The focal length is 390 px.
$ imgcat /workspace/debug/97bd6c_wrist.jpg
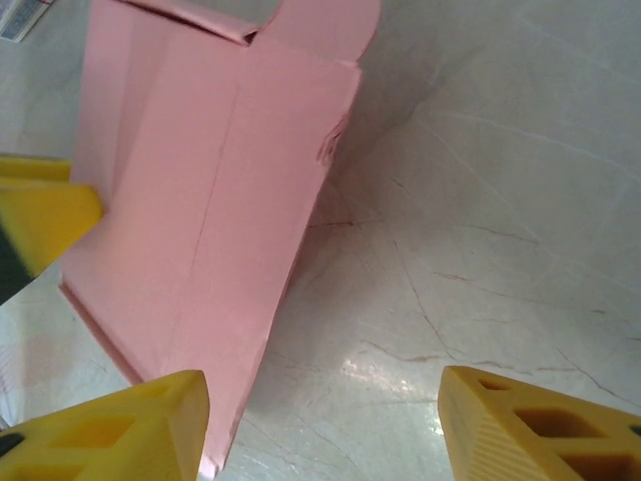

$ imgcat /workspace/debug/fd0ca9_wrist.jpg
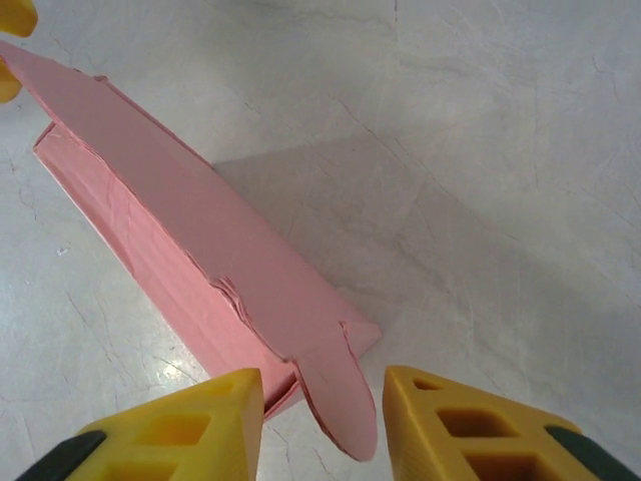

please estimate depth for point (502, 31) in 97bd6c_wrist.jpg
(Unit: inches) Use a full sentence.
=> The range from the camera to point (502, 31) in 97bd6c_wrist.jpg is 4.4 inches.
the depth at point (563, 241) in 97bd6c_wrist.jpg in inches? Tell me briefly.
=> The depth of point (563, 241) in 97bd6c_wrist.jpg is 4.2 inches.
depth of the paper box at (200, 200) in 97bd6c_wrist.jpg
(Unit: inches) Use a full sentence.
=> Looking through the camera, the paper box at (200, 200) in 97bd6c_wrist.jpg is about 5.3 inches away.
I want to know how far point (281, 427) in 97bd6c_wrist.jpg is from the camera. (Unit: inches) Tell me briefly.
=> Measured from the camera, point (281, 427) in 97bd6c_wrist.jpg is 7.1 inches away.
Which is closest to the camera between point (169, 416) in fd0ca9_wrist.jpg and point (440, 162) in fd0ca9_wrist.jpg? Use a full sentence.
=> From the camera's viewpoint, the closer of point (169, 416) in fd0ca9_wrist.jpg and point (440, 162) in fd0ca9_wrist.jpg is point (169, 416) in fd0ca9_wrist.jpg.
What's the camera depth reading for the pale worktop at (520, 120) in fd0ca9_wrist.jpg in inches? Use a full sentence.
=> The z-distance from the camera to the pale worktop at (520, 120) in fd0ca9_wrist.jpg is 8.6 inches.
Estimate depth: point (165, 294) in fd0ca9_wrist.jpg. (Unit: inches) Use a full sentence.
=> The z-distance from the camera to point (165, 294) in fd0ca9_wrist.jpg is 5.4 inches.
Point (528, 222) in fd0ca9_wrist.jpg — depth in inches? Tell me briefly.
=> The scene depth at point (528, 222) in fd0ca9_wrist.jpg is 8.1 inches.
